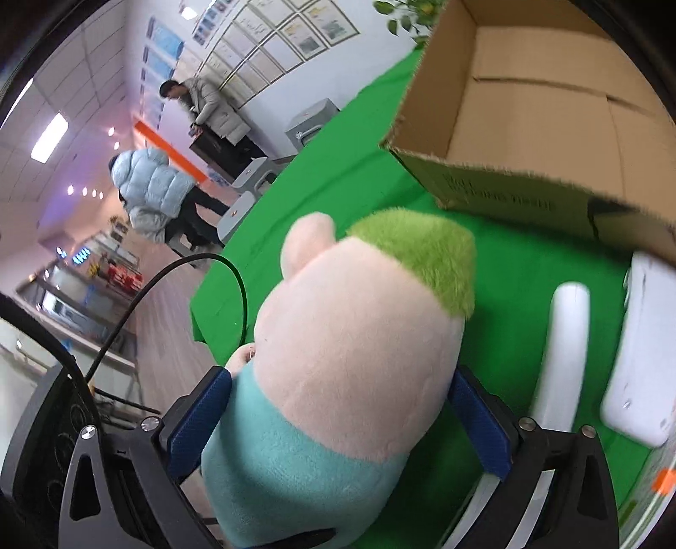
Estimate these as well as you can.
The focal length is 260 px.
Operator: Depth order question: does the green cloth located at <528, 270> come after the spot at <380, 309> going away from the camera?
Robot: yes
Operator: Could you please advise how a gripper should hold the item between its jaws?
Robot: Squeeze it gently around the middle, since it is soft and will give under pressure.
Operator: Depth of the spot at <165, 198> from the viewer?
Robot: 1913 mm
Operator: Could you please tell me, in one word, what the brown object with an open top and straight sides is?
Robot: Box
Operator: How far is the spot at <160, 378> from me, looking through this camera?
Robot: 2016 mm
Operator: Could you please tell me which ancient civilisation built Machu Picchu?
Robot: The Inca
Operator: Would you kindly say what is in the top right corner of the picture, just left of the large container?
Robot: Green plant leaves
